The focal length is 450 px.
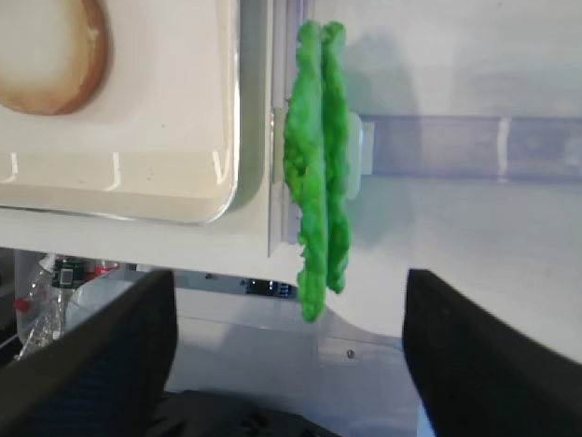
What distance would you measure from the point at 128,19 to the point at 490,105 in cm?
21.4

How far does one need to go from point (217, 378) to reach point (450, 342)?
0.55 metres

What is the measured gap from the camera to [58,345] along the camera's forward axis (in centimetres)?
8.2

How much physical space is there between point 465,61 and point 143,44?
185 millimetres

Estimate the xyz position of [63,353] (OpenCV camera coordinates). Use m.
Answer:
(-0.039, 0.023, 0.079)

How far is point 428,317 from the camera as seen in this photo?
10.4cm

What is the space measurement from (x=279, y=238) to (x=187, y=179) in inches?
2.68

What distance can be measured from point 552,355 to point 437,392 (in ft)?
0.10

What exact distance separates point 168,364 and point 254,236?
0.563 ft

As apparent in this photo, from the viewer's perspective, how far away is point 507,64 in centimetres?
23.2

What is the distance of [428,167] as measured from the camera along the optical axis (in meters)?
0.25

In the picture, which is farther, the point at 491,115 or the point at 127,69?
the point at 127,69

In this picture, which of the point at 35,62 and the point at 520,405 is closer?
the point at 520,405

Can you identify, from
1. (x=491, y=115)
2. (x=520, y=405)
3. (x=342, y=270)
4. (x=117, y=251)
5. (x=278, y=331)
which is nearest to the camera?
(x=520, y=405)

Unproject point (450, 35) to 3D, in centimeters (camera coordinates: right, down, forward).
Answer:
(8.3, -9.5, 23.5)

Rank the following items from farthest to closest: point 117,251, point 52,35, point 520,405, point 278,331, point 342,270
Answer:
1. point 278,331
2. point 117,251
3. point 52,35
4. point 342,270
5. point 520,405

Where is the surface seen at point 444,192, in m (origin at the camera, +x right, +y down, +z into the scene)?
(0.085, -0.014, 0.253)

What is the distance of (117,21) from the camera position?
0.899ft

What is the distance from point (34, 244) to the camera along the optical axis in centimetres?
32.6

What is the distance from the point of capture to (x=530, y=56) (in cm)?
22.9

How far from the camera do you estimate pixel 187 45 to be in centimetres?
26.8

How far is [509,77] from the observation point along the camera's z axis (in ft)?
0.76

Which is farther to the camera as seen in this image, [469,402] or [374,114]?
[374,114]
